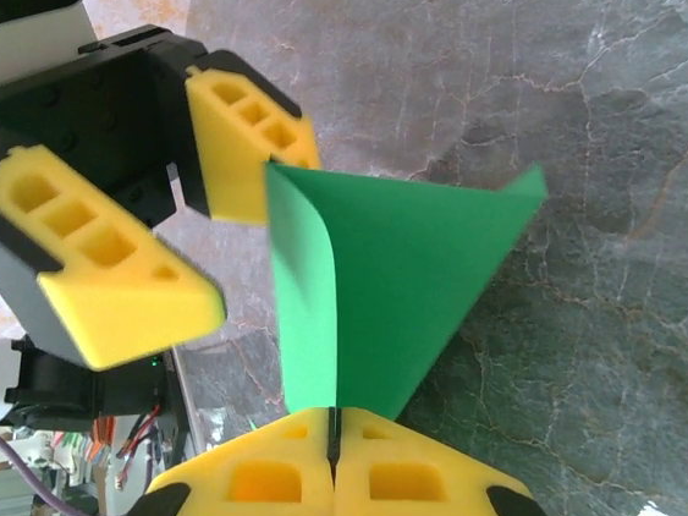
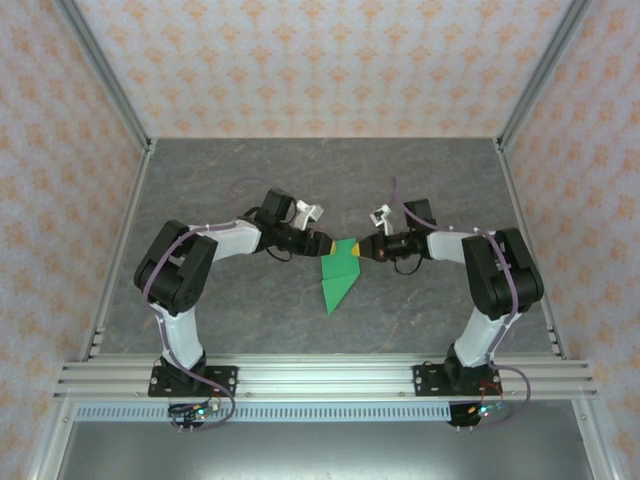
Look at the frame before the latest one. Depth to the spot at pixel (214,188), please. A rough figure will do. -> 18 cm
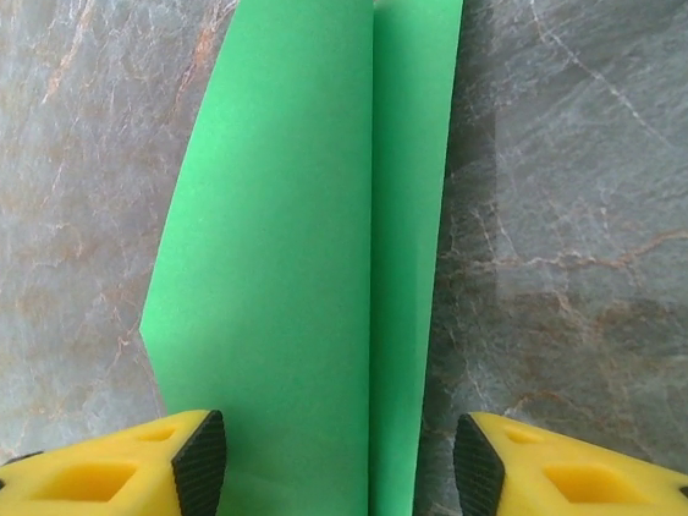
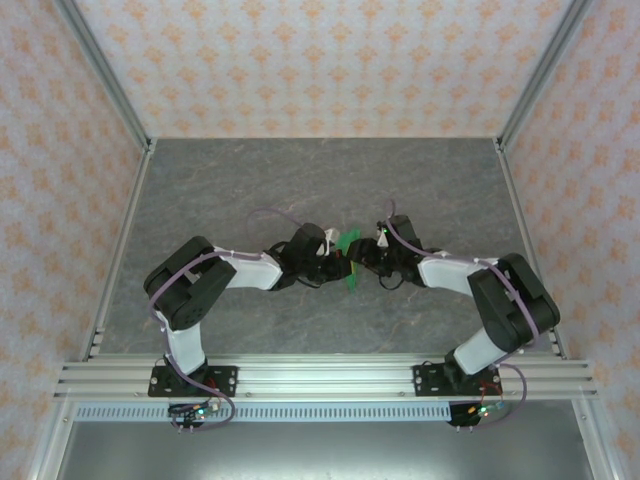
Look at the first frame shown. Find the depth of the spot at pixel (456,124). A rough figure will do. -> 16 cm
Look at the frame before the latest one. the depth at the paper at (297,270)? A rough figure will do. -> 10 cm
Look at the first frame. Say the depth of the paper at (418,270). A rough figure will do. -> 11 cm
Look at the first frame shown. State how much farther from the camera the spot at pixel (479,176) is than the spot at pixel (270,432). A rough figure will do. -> 7 cm
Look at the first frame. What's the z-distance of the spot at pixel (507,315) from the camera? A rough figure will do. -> 14 cm
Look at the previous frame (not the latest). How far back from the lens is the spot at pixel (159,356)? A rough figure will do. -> 10 cm
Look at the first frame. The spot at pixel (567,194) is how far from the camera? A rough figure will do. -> 12 cm
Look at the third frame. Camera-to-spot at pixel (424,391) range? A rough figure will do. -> 12 cm
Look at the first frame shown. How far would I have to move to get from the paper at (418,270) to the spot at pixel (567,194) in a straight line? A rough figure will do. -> 5 cm
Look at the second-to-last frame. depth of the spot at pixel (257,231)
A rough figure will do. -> 10 cm
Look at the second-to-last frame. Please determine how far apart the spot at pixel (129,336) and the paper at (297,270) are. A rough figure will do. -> 17 cm
